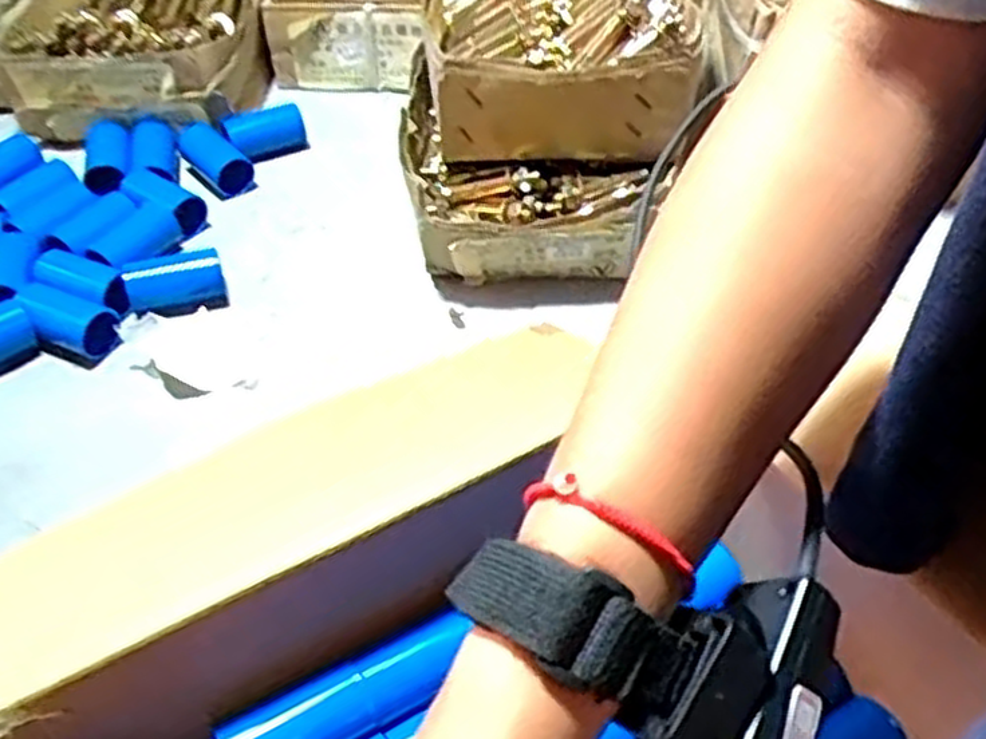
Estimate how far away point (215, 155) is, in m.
0.649
